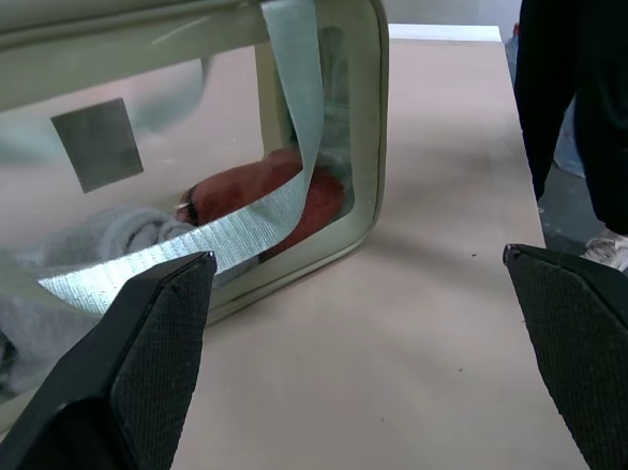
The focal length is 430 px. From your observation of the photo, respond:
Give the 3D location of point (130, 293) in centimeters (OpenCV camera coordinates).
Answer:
(-3.3, 1.1, 7.6)

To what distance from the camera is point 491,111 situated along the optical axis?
15.98 inches

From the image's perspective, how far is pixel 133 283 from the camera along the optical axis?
79mm

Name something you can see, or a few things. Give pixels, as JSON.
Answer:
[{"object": "webbing handle", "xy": [212, 244]}]

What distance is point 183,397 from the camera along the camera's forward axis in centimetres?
7.9

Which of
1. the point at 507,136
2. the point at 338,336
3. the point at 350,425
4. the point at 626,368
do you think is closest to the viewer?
the point at 626,368

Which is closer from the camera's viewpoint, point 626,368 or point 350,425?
point 626,368

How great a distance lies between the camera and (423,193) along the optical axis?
0.990ft

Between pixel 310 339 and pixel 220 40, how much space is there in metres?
0.14

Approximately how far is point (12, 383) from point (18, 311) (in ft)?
0.12

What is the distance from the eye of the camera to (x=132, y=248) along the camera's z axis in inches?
7.83

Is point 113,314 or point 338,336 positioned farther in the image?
point 338,336

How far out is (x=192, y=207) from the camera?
0.772 ft

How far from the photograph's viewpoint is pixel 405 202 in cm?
29.3

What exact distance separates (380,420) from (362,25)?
7.03 inches

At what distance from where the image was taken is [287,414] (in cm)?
17.6

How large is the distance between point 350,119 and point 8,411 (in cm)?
21.5

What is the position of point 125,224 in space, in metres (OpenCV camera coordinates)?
(-0.093, -0.005, 0.211)
